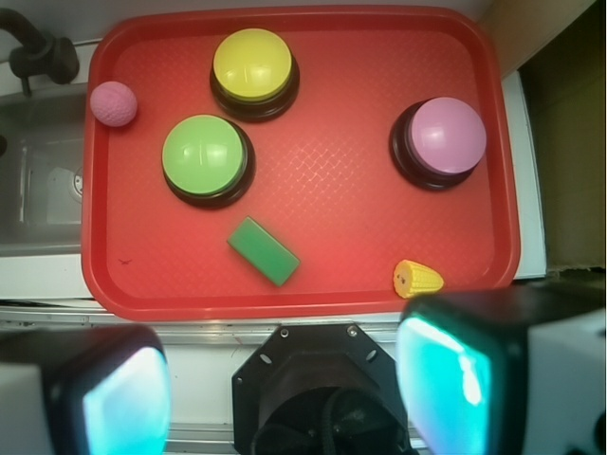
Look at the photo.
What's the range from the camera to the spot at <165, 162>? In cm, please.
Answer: 26.4 cm.
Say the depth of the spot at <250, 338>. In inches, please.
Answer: 11.2 in.
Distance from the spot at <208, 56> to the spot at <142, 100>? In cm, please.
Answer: 7.7 cm.
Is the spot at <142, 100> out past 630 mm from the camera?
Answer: No.
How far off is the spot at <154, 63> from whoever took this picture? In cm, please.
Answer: 30.1 cm.
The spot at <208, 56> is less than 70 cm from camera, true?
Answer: Yes.
